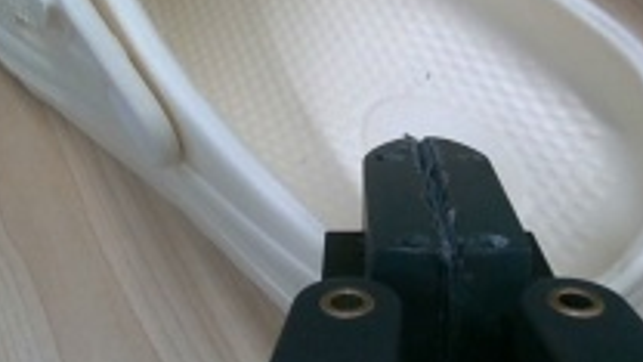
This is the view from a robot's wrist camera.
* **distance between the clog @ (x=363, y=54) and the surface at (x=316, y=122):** 0.02 meters.
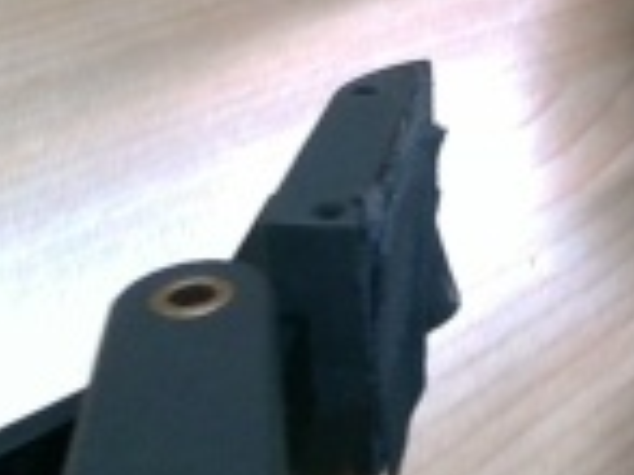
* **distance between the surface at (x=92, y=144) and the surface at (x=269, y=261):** 0.12 meters.
